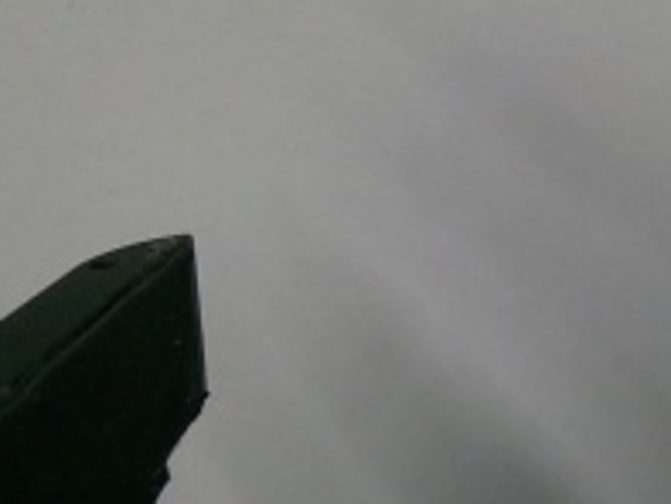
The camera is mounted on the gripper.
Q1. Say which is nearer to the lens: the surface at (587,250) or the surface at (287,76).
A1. Between the surface at (587,250) and the surface at (287,76), the one closer to the camera is the surface at (587,250).

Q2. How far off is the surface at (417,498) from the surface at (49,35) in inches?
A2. The straight-line distance between the surface at (49,35) and the surface at (417,498) is 6.0 in.

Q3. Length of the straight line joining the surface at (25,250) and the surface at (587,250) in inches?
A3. The straight-line distance between the surface at (25,250) and the surface at (587,250) is 4.8 in.

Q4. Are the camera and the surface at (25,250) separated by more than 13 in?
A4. Nope.

